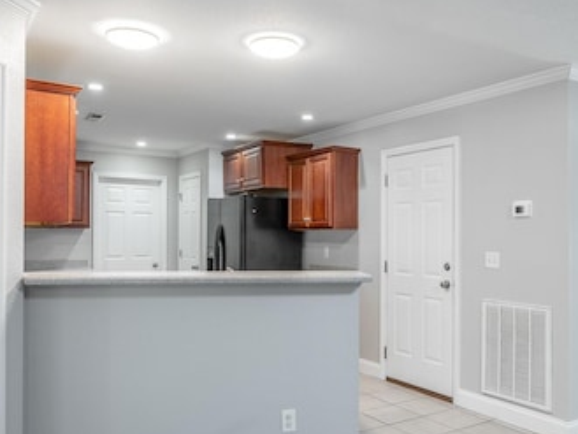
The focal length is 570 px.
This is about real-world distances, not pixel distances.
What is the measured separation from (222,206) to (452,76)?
3088 mm

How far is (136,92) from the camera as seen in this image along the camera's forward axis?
14.6ft

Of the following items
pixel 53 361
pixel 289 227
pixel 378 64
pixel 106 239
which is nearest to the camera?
pixel 53 361

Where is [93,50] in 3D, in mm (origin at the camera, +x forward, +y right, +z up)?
(3438, -1143, 979)

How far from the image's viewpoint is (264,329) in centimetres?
296

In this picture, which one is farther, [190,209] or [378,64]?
[190,209]

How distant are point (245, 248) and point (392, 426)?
2.57 meters

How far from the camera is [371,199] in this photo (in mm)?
5380

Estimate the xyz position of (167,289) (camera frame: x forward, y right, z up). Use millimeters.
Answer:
(2857, -597, -358)

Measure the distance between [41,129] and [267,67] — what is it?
1427 mm

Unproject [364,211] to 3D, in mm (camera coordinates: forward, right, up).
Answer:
(5465, 725, 47)

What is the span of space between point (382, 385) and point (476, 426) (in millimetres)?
1188

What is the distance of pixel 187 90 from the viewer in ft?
14.3

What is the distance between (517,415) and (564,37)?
8.24 feet

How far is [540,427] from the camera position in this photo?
12.4ft

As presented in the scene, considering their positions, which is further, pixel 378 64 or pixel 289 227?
pixel 289 227

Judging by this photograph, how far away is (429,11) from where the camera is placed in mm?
2780

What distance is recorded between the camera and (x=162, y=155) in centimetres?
775

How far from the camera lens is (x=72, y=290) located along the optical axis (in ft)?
9.03

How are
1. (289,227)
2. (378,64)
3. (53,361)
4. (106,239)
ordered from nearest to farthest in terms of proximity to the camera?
1. (53,361)
2. (378,64)
3. (289,227)
4. (106,239)

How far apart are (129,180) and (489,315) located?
507cm

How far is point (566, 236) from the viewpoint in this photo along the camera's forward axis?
3.69m

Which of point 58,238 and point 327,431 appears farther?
point 58,238
